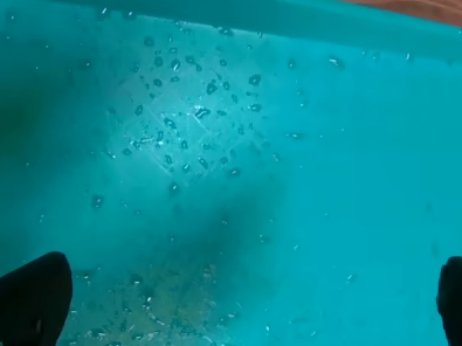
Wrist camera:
### How far forward until the jaws are level with the turquoise tray @ (260, 143), in meters?
I'd say 0.090 m.

### Sideways adjustment for the turquoise tray @ (260, 143), in meters?
Roughly 0.003 m right for the turquoise tray @ (260, 143).

